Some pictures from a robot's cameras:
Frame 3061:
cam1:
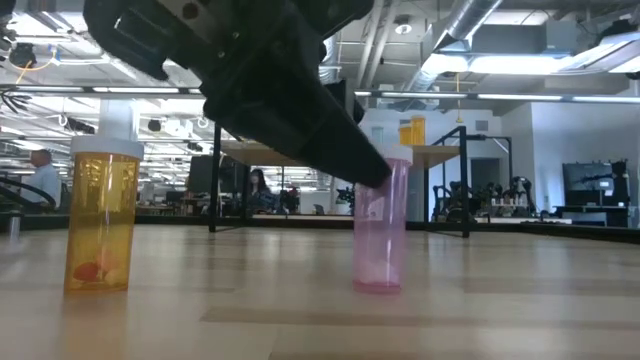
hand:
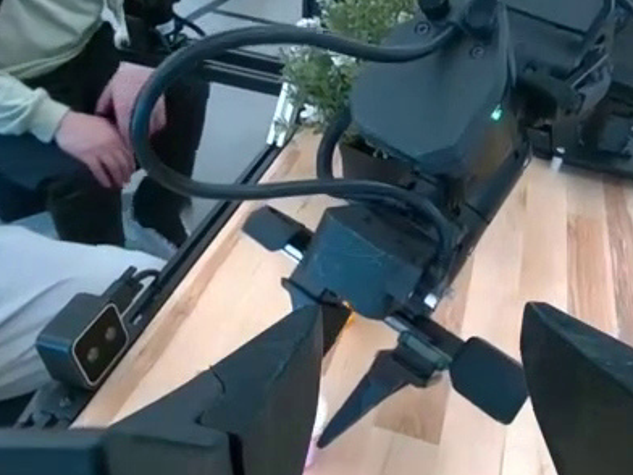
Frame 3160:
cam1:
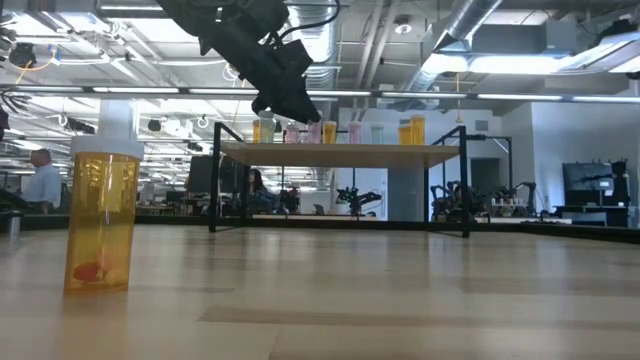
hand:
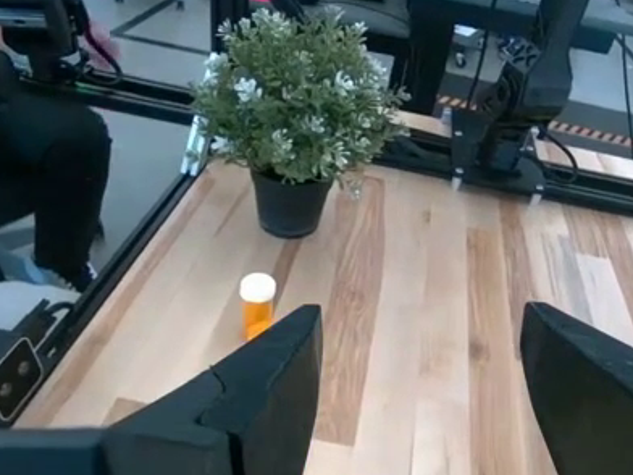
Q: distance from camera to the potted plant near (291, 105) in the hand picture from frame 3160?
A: 44.7 cm.
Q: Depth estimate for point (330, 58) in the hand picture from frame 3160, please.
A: 45.5 cm.
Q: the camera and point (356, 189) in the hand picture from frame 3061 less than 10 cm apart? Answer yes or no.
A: No.
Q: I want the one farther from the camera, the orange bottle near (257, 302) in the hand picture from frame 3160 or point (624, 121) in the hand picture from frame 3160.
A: Point (624, 121) in the hand picture from frame 3160.
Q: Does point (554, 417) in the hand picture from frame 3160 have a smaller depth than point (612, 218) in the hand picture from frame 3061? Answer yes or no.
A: Yes.
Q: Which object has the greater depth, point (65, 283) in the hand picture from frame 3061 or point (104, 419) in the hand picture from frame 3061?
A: Point (65, 283) in the hand picture from frame 3061.
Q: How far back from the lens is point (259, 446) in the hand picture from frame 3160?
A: 6.7 cm.
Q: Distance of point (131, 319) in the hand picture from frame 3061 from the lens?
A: 40.4 cm.
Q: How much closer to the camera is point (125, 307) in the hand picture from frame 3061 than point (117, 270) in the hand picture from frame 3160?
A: 11.3 cm.
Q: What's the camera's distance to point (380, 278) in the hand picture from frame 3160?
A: 52.7 cm.
